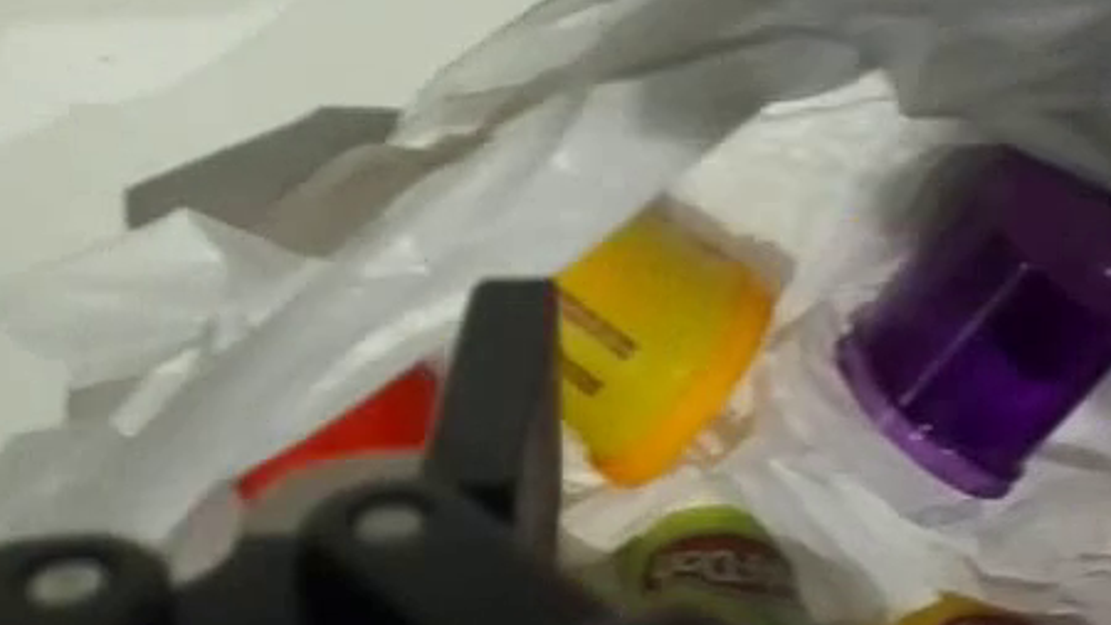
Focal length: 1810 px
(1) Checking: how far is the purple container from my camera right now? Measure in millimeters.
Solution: 348
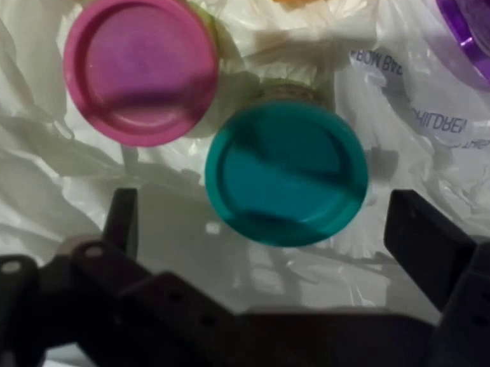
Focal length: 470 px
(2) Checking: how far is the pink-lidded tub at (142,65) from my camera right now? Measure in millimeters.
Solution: 151
